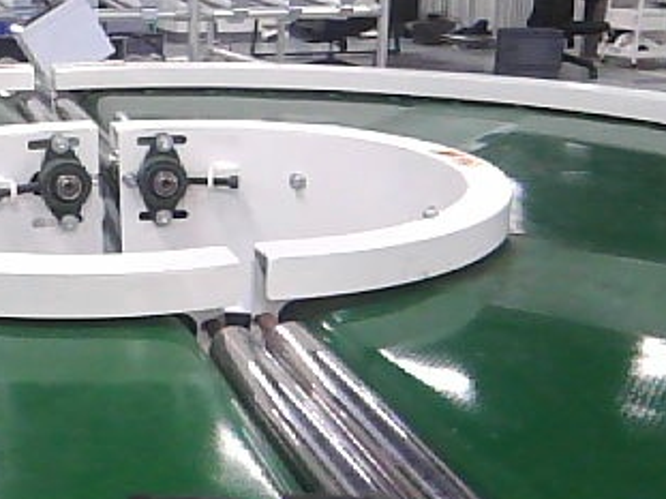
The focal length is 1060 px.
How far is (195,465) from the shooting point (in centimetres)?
51.2

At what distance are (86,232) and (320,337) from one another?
55.4cm

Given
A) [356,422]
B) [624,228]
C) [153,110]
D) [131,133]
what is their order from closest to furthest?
[356,422] < [624,228] < [131,133] < [153,110]

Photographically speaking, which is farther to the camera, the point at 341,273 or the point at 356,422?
the point at 341,273

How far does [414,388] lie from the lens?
1.989ft

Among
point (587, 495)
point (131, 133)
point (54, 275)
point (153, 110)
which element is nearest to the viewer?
point (587, 495)

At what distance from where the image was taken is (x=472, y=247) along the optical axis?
2.637ft

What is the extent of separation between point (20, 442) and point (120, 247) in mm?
681

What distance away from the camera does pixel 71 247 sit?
1.16m

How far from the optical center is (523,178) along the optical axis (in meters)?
1.14

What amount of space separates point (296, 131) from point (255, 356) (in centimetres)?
56.5

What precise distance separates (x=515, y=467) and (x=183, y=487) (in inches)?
6.37

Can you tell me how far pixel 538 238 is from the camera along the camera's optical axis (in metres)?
0.92

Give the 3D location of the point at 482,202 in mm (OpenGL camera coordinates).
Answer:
(119, 37, -859)

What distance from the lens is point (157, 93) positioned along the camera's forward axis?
1636 millimetres

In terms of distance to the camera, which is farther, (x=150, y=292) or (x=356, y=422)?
(x=150, y=292)

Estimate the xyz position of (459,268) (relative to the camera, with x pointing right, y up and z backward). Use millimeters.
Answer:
(98, -15, -834)

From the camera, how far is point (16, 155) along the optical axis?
111.1 centimetres

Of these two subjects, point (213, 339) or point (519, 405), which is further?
point (213, 339)

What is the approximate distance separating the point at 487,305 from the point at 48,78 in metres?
1.05

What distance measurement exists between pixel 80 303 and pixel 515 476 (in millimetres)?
307

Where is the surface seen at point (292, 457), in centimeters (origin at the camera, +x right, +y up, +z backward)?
(-2.0, -10.4, -52.6)

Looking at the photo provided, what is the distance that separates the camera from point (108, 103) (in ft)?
5.07
